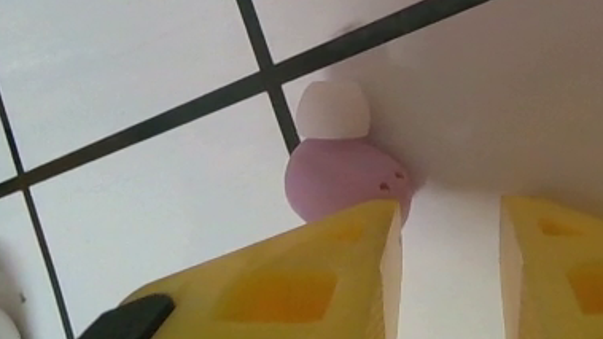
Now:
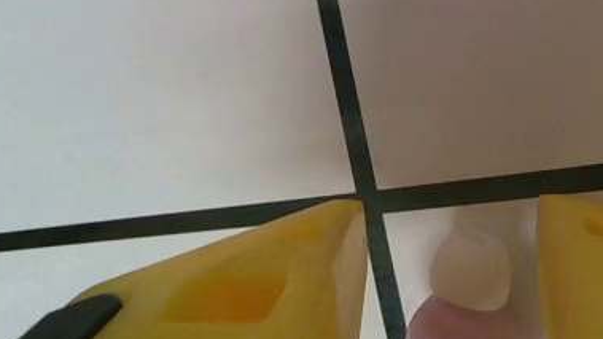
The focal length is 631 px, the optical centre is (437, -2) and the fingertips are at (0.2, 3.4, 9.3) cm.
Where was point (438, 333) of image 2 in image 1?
[308, 170]
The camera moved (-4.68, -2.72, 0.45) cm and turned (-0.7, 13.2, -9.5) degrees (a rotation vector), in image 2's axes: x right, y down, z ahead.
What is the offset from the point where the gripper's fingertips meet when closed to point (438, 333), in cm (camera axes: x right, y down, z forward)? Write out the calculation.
Same point in image 1: (308, 170)
Lens distortion: small
Corrected for the turn = (308, 170) rotated by (0.7, -13.2, 9.5) degrees = (118, 138)
Disparity in x = 118 - 438 = -320 px
Pixels from centre = 118 - 437 = -319 px
Depth = (focal length * move right - pixels from centre * move ahead) / disparity = (631 * (-4.68) - (-319) * 0.45) / (-320) = (-2953.08 - (-143.55)) / (-320) = -2809.53 / (-320) = 8.8 cm
Right of the camera = (x - centre x) * depth / focal length = (438 - 437) * 8.8 / 631 = 0.0 cm
Down from the camera = (y - centre y) * depth / focal length = (333 - (-2)) * 8.8 / 631 = 4.7 cm
Offset = (right, down, depth) - fingertips = (0.0, 4.7, 8.8) - (0.2, 3.4, 9.3) = (-0.2, 1.3, -0.5) cm
Between the fingers? yes
